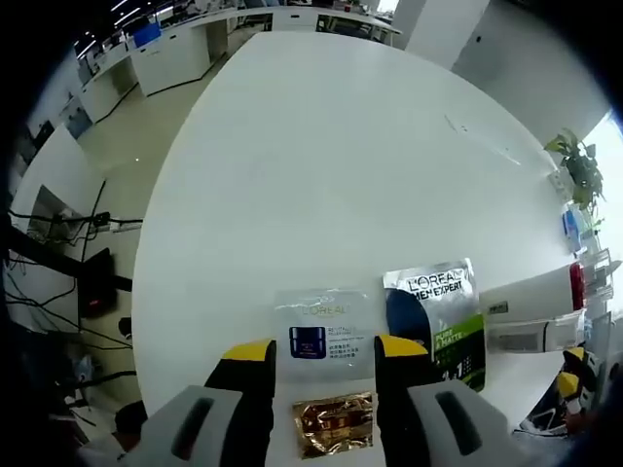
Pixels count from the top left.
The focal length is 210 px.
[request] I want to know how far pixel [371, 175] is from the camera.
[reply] 19.9 centimeters.
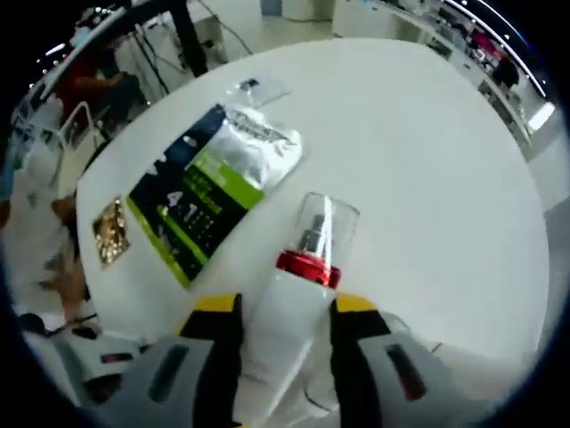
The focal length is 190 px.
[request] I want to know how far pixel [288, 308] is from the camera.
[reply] 8.6 centimeters.
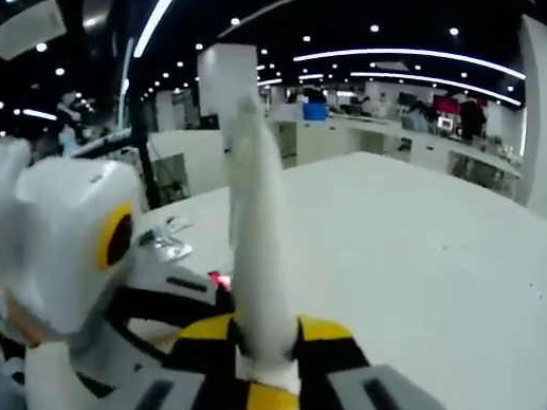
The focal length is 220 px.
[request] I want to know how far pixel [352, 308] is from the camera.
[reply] 21.0 centimeters.
